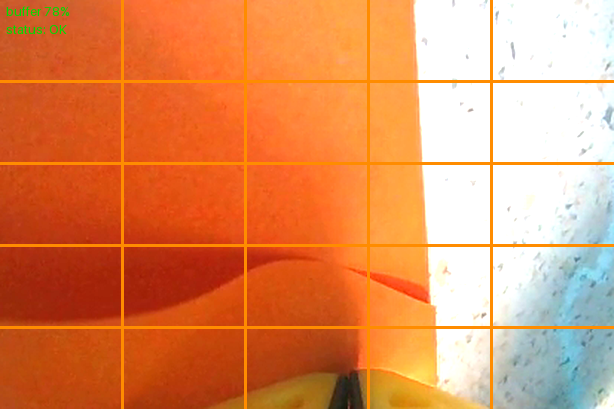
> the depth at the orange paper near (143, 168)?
5.9 cm.
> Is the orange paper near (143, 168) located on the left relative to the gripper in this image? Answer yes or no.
Yes.
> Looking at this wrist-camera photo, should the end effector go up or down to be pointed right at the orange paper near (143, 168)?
Up.
